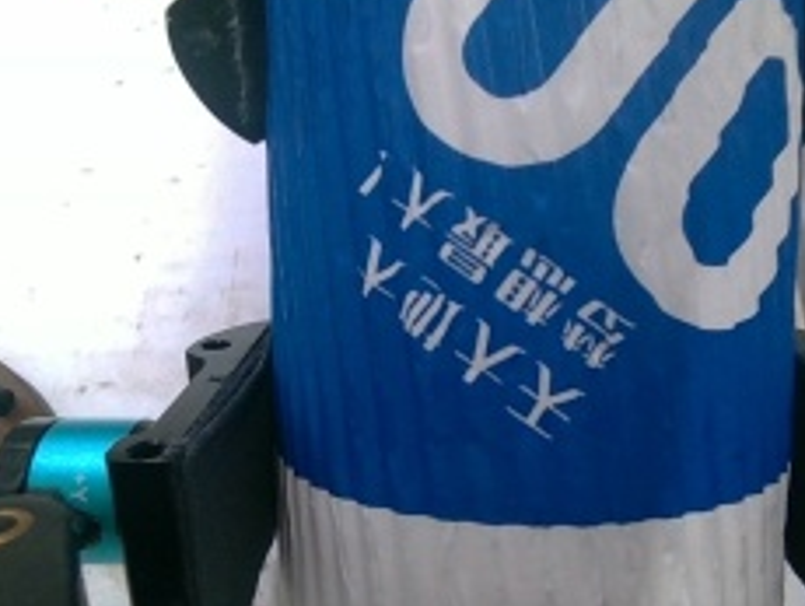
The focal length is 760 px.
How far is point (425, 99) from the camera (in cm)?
6.1
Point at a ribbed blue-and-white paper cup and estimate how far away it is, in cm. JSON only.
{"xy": [533, 99], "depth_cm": 6.0}
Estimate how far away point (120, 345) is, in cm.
23.4
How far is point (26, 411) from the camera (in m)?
0.214
